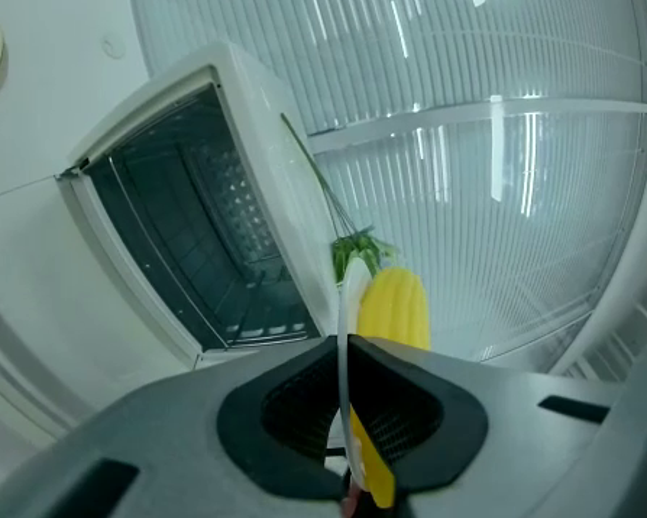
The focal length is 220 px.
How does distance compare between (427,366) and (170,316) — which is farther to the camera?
(170,316)

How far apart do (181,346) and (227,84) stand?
36.6 centimetres

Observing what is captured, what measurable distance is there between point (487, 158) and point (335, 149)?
1.167 ft

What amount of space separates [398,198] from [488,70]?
35.1cm

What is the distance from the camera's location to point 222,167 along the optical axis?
391 millimetres

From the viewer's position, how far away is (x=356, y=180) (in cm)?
44.1

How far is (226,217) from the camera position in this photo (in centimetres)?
44.3

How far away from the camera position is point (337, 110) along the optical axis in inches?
14.05

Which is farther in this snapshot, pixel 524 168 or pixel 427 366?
pixel 524 168

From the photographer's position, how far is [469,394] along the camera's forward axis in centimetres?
5.4

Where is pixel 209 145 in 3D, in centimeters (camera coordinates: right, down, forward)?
(-22.4, -21.2, 36.1)

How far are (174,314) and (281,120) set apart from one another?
31.3cm

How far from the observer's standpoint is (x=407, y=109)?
34.7 cm

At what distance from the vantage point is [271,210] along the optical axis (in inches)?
7.01

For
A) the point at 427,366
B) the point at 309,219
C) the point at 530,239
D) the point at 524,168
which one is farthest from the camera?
the point at 530,239

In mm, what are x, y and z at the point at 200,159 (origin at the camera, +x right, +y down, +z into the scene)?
(-245, -188, 372)

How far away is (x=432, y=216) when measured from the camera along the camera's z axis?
1.601 feet

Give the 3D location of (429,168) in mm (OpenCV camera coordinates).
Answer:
(231, -194, 420)

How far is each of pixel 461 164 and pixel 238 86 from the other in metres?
0.48

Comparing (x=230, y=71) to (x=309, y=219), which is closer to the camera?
(x=230, y=71)

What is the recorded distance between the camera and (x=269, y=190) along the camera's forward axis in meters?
0.17

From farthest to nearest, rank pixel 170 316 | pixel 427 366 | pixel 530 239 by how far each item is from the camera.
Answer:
1. pixel 530 239
2. pixel 170 316
3. pixel 427 366

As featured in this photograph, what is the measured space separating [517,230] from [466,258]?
179 millimetres
